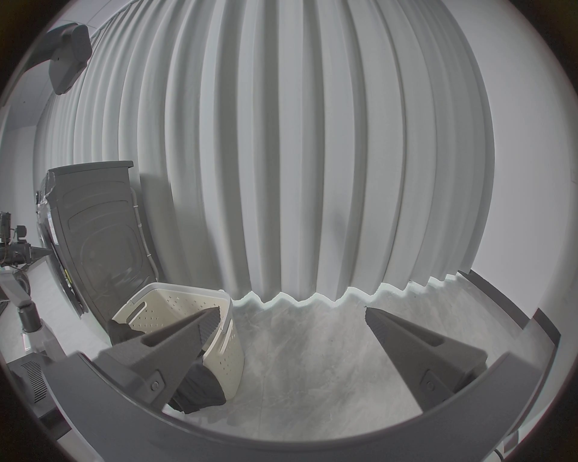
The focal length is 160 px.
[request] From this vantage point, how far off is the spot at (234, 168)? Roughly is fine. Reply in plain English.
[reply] Its depth is about 66 centimeters.
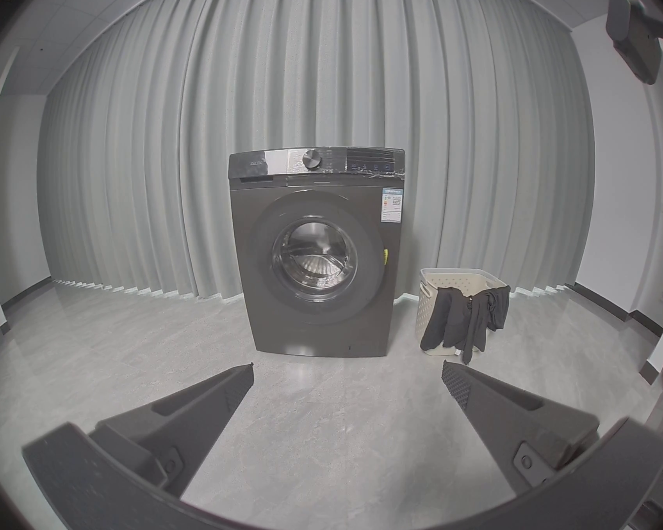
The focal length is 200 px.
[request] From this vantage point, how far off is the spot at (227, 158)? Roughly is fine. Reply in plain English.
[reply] Its depth is about 110 centimeters.
